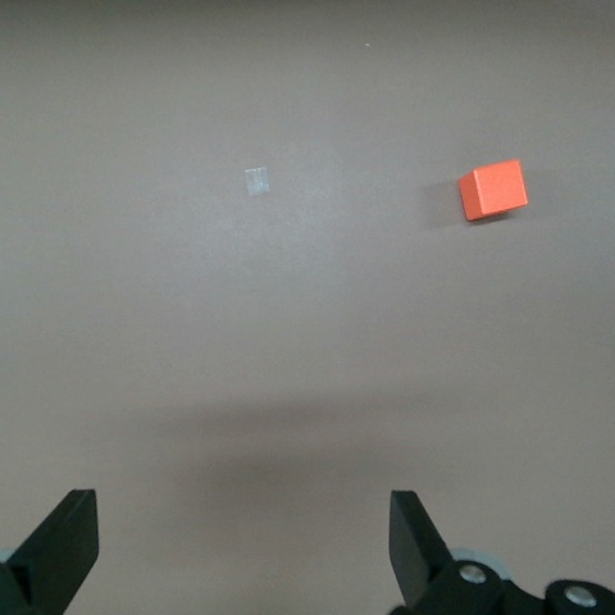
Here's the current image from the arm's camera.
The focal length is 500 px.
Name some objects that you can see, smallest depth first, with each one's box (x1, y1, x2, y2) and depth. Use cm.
1. orange cube: [459, 159, 528, 220], 51.8 cm
2. clear tape piece: [245, 167, 270, 196], 56.5 cm

